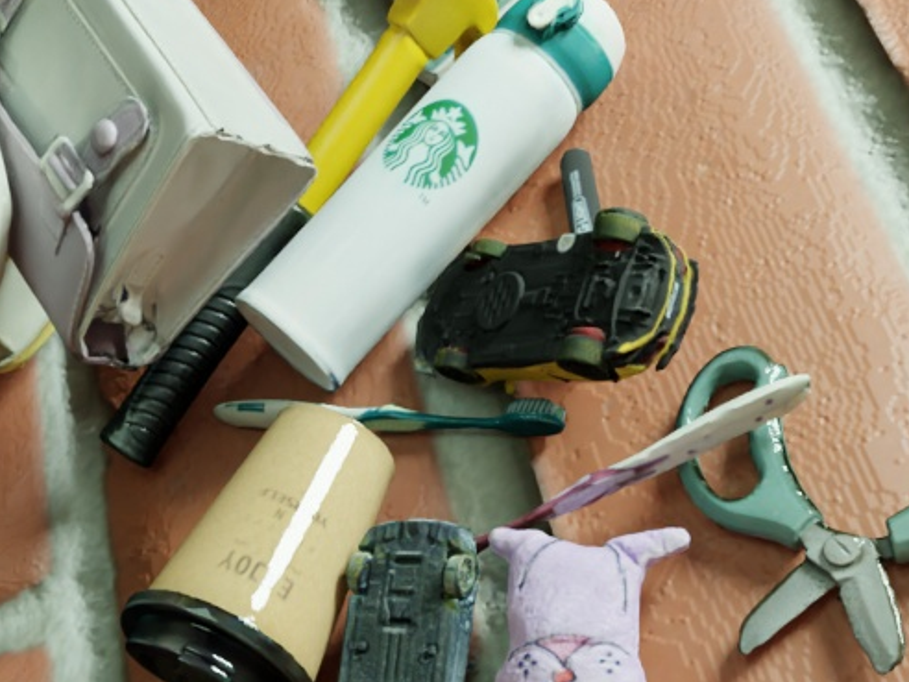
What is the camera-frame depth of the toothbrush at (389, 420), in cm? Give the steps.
Opposite edges: (216, 417), (567, 417)
Real span across the view ≈ 16.7 cm
Apparent span = 567 − 216 = 351 px
Focal length ≈ 1700 px
Depth = focal length × real span ÷ apparent span = 1700 × 16.7 ÷ 351 = 80.9 cm
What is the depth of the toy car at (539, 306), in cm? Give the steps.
Opposite edges: (426, 300), (698, 291)
Real span across the view ≈ 12.2 cm
Apparent span = √((698 − 426)² + (300 − 291)²) = 272 px
Depth = focal length × real span ÷ apparent span = 1700 × 12.2 ÷ 272 = 76.2 cm
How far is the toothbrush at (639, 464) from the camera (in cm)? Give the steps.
Opposite edges: (513, 528), (810, 380)
Real span across the view ≈ 14.1 cm
Apparent span = √((810 − 513)² + (528 − 380)²) = 332 px
Depth = focal length × real span ÷ apparent span = 1700 × 14.1 ÷ 332 = 72.2 cm
